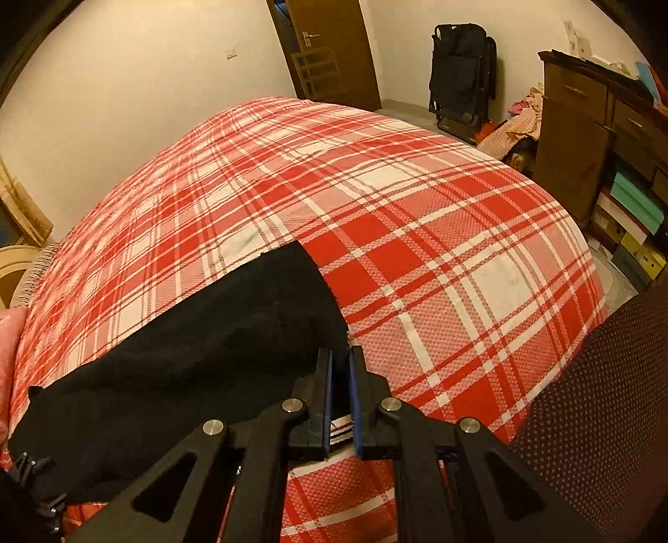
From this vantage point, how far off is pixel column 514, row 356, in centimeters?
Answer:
13.3 cm.
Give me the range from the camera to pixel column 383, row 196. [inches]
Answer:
9.3 in.
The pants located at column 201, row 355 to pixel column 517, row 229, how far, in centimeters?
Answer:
27.8 cm.
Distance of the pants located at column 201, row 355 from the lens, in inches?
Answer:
6.4 in.
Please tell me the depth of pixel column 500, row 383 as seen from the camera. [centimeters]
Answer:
12.7 cm.
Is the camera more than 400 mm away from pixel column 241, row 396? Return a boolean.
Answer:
False
